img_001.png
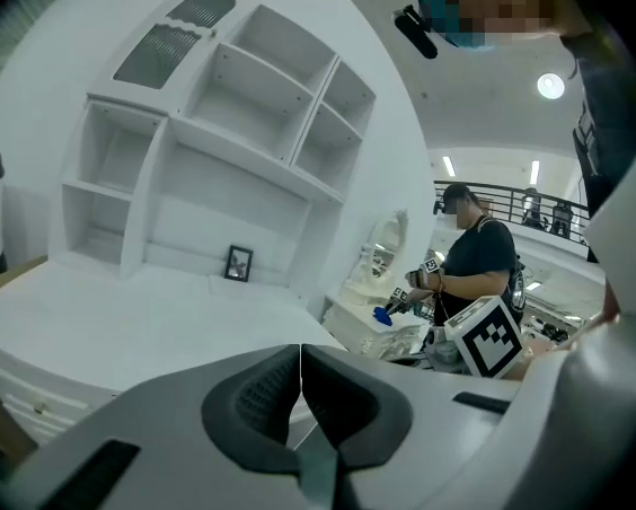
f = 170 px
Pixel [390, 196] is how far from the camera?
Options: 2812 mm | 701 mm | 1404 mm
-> 1404 mm
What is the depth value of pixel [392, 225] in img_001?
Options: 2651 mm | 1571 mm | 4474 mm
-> 1571 mm
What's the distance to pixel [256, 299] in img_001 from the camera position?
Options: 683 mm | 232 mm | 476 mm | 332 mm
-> 683 mm
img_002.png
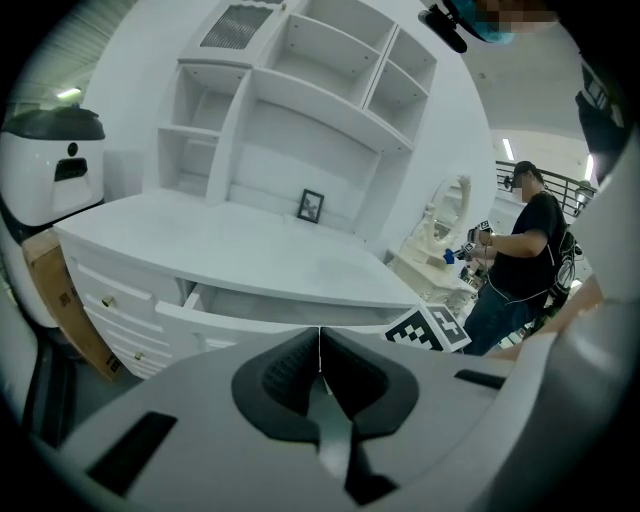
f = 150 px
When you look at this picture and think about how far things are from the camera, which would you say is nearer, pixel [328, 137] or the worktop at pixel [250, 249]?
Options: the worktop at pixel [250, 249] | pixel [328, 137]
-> the worktop at pixel [250, 249]
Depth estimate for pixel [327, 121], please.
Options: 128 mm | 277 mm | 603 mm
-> 603 mm
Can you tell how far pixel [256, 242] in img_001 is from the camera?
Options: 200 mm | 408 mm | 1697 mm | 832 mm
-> 832 mm
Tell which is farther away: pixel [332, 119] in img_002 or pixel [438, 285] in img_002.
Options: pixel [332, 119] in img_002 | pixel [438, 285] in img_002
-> pixel [438, 285] in img_002
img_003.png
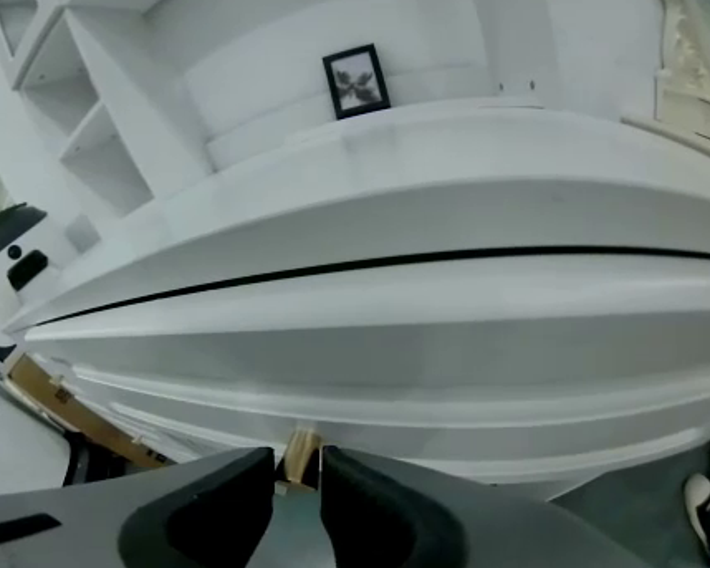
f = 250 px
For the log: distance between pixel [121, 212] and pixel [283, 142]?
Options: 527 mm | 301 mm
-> 527 mm
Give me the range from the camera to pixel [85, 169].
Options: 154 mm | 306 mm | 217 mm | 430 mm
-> 430 mm
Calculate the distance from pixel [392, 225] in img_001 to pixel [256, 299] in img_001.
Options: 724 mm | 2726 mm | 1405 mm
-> 1405 mm
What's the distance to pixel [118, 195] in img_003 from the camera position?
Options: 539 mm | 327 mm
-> 539 mm
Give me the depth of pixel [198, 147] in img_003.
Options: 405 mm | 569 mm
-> 569 mm
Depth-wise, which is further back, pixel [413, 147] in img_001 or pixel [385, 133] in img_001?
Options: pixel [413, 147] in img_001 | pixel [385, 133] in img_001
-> pixel [413, 147] in img_001
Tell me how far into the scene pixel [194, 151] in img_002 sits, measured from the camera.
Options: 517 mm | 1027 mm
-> 517 mm
